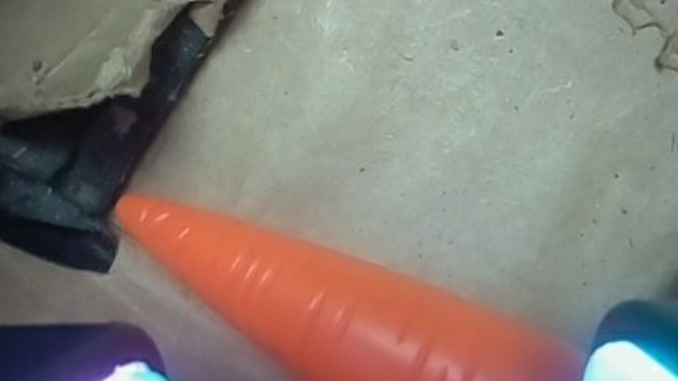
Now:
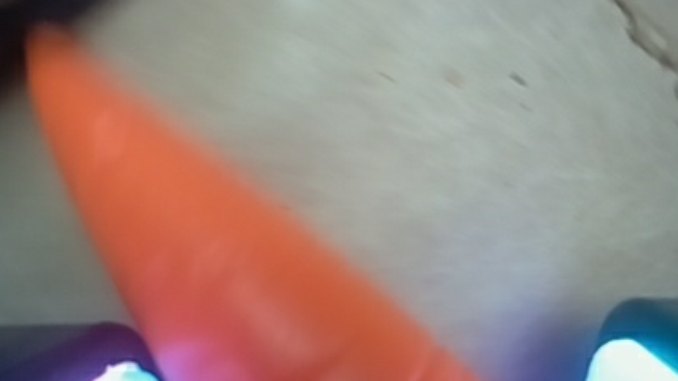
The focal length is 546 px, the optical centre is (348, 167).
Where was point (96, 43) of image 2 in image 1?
[198, 97]
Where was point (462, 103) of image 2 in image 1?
[465, 61]
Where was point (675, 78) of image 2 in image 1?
out of view
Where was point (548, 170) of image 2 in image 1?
[538, 89]
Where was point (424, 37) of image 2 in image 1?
[424, 23]
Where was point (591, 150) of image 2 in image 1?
[564, 67]
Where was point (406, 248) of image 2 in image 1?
[456, 172]
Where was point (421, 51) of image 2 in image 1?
[425, 34]
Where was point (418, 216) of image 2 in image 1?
[458, 148]
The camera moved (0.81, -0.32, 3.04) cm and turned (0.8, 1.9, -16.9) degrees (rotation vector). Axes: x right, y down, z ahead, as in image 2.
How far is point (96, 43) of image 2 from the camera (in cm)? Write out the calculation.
Same point in image 1: (198, 97)
Lens distortion: small
Without the rotation = (198, 97) rotated by (-0.8, -1.9, 16.9) degrees = (205, 61)
Disparity in x = 205 - 96 = 109 px
Pixels from centre = 205 - 348 = -143 px
Depth = (focal length * move right - pixels from centre * move ahead) / disparity = (546 * 0.81 - (-143) * 3.04) / 109 = (442.26 - (-434.72)) / 109 = 876.98 / 109 = 8.0 cm
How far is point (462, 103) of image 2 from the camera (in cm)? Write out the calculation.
Same point in image 1: (465, 61)
Lens distortion: small
Without the rotation = (465, 61) rotated by (-0.8, -1.9, 16.9) degrees = (471, 105)
Disparity in x = 471 - 462 = 9 px, too small to triangulate
Depth ≈ 7.6 cm
